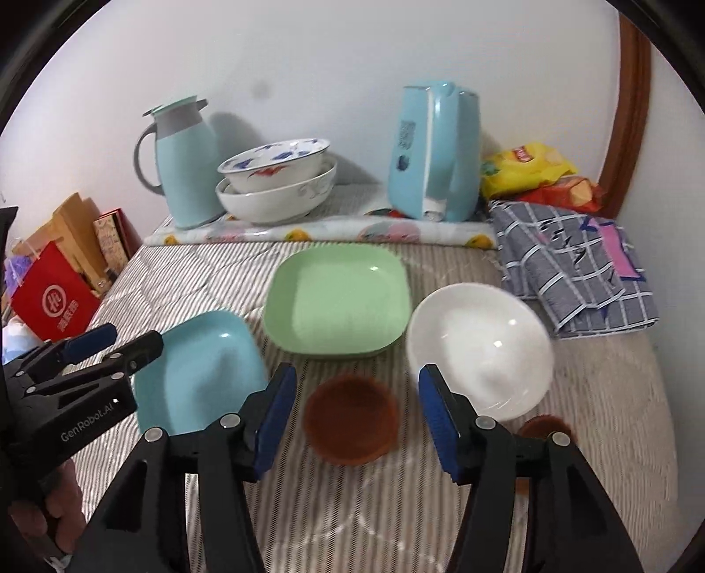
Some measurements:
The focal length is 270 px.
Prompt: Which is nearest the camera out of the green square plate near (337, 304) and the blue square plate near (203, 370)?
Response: Looks like the blue square plate.

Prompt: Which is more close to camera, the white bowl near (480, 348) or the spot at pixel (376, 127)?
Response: Looks like the white bowl near (480, 348).

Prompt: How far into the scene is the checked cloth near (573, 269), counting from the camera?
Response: The camera is 26.0 cm from the checked cloth near (573, 269).

